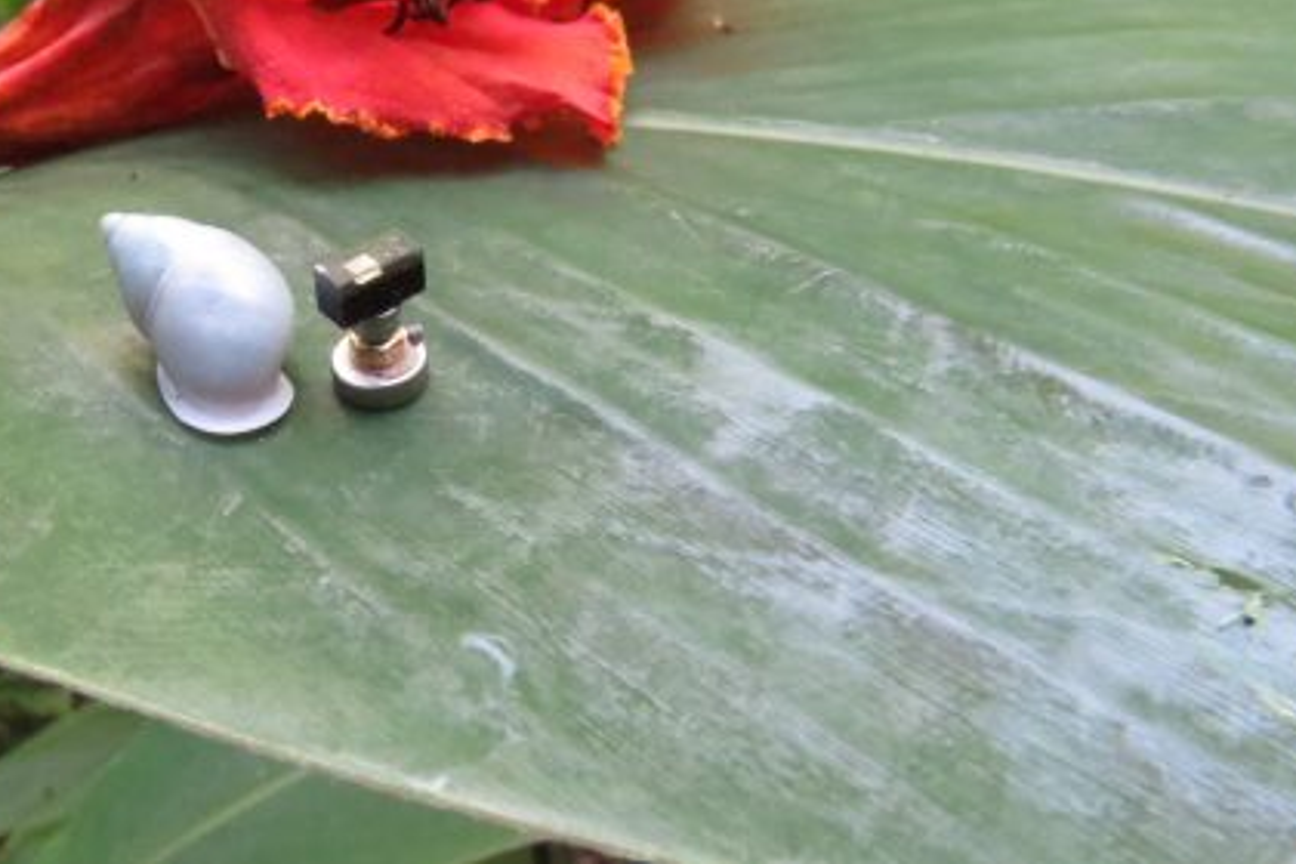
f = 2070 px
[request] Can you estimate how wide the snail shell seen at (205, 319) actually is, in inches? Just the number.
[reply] 0.3
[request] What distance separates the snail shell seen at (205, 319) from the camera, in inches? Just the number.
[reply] 4.3
